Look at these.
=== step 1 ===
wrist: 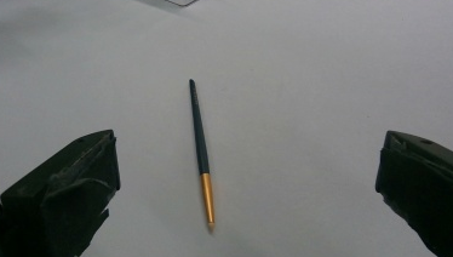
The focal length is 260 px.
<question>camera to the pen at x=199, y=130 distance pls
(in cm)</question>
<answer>The pen at x=199, y=130 sits about 22.1 centimeters away.</answer>
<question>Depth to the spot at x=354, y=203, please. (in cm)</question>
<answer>It's 17.8 centimeters away.</answer>
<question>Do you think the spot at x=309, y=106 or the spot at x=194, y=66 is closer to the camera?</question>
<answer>The spot at x=309, y=106 is closer to the camera.</answer>
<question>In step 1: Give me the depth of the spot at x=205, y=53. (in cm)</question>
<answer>Estimated at 29.4 centimeters.</answer>
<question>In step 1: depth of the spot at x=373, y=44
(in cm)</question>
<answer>That's 28.9 centimeters.</answer>
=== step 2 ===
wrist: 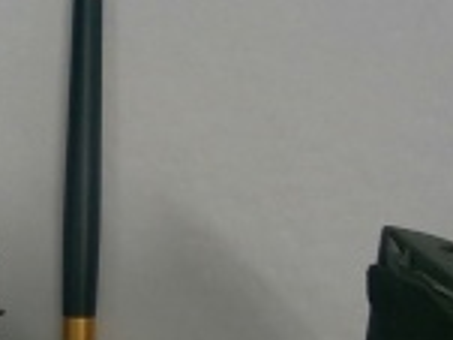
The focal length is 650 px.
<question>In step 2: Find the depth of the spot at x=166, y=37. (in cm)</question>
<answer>The depth is 15.2 centimeters.</answer>
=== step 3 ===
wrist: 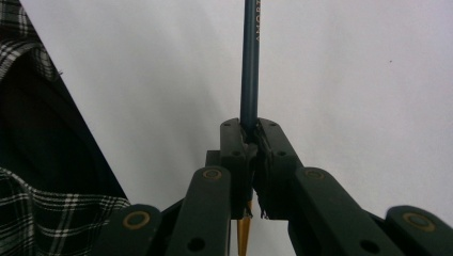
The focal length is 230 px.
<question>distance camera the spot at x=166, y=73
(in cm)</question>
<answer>Depth: 18.2 centimeters.</answer>
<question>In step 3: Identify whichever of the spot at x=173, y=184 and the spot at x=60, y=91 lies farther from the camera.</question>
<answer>The spot at x=60, y=91, I'd say.</answer>
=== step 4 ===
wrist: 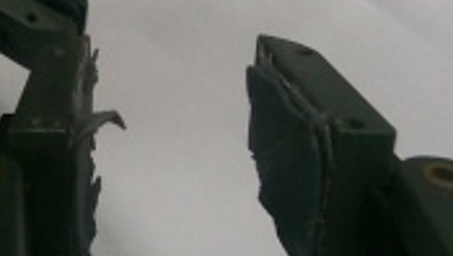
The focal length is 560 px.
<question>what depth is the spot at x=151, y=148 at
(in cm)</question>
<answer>25.9 centimeters from the camera.</answer>
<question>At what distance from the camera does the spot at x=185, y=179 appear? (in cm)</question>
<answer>It's about 25.0 centimeters away.</answer>
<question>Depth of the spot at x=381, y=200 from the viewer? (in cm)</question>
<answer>Its depth is about 7.6 centimeters.</answer>
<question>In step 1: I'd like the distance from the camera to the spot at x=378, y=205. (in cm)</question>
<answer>It's 17.6 centimeters away.</answer>
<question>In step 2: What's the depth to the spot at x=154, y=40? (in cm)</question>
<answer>About 15.2 centimeters.</answer>
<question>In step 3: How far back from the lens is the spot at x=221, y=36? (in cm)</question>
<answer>17.5 centimeters, roughly.</answer>
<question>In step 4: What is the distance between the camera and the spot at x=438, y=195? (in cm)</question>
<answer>I'd estimate 7.2 centimeters.</answer>
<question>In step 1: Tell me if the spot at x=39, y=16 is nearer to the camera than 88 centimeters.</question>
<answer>Yes.</answer>
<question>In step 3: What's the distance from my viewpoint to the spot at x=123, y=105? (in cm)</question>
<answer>I'd say 18.8 centimeters.</answer>
